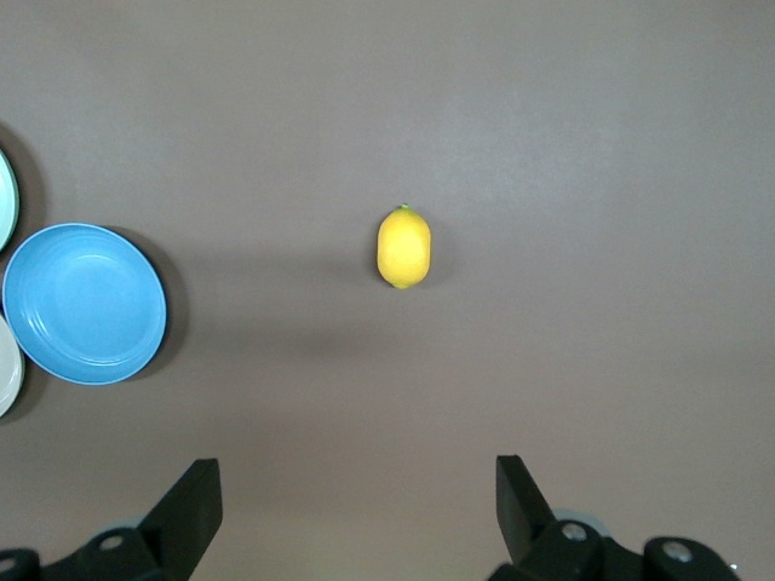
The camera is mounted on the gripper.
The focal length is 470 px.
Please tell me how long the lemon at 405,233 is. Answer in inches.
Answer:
Approximately 3.5 inches
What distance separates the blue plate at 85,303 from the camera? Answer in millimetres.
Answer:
Approximately 564 millimetres
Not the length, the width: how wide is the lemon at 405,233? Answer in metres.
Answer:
Approximately 0.055 metres
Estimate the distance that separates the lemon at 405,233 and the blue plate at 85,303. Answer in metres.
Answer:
Approximately 0.401 metres
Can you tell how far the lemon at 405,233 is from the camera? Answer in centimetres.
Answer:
Approximately 48.3 centimetres
